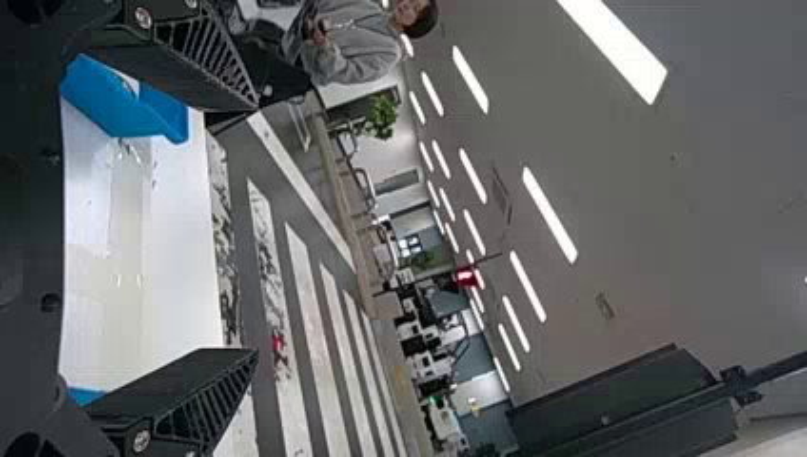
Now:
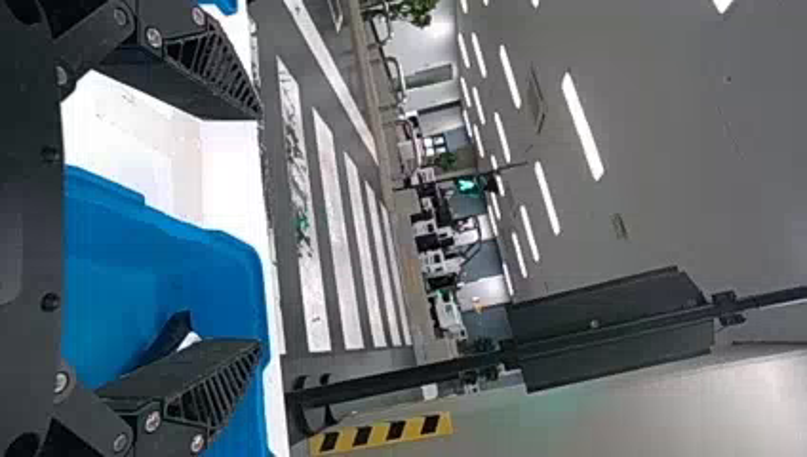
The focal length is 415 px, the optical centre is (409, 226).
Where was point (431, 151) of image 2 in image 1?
[406, 252]
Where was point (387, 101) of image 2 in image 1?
[359, 209]
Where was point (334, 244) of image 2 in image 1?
[314, 361]
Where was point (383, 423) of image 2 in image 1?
out of view
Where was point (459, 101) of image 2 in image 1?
[428, 202]
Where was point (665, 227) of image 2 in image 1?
[649, 302]
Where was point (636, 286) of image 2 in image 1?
[639, 371]
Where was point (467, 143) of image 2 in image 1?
[441, 241]
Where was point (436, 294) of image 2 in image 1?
[429, 401]
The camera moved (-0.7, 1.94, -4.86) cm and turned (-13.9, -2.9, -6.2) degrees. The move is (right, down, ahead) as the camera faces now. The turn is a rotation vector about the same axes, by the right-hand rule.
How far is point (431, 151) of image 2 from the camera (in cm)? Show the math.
Same point in image 1: (406, 252)
Lens distortion: small
Corrected for the turn = (406, 252) rotated by (13.9, 2.9, 6.2) degrees = (430, 151)
Parallax in x = 430 - 431 = -1 px, too small to triangulate
Depth ≈ 841.9 cm
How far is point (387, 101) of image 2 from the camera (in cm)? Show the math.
Same point in image 1: (359, 209)
Lens distortion: small
Corrected for the turn = (359, 209) rotated by (13.9, 2.9, 6.2) degrees = (386, 101)
Parallax in x = 386 - 387 = -1 px, too small to triangulate
Depth ≈ 820.9 cm
